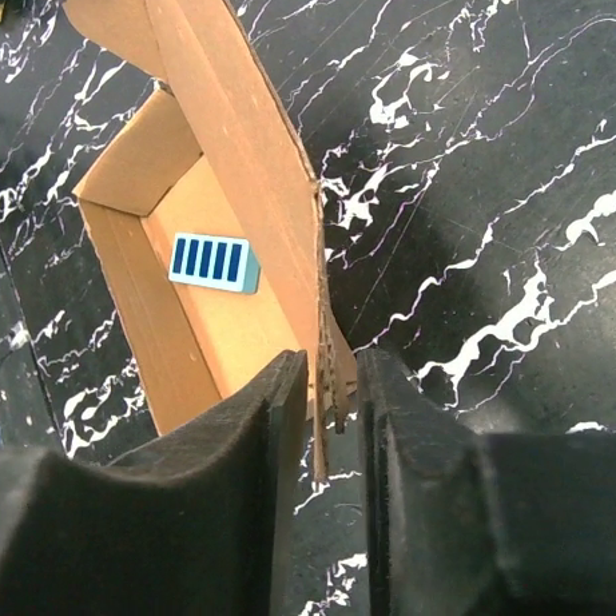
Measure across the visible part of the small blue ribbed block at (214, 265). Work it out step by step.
Real size ≈ 2.9 cm
Endpoints: (212, 287), (218, 237)
Size in pixels = √((218 − 212)² + (287 − 237)²) = 50 px
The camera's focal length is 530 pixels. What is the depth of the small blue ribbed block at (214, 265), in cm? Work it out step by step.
Depth = focal length × real size ÷ size in pixels = 530 × 2.9 ÷ 50 = 30.7 cm
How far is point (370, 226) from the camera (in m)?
0.27
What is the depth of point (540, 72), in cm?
24.0
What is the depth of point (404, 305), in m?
0.26
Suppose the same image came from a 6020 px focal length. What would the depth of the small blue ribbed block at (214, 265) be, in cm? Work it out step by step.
Depth = focal length × real size ÷ size in pixels = 6020 × 2.9 ÷ 50 = 349.2 cm
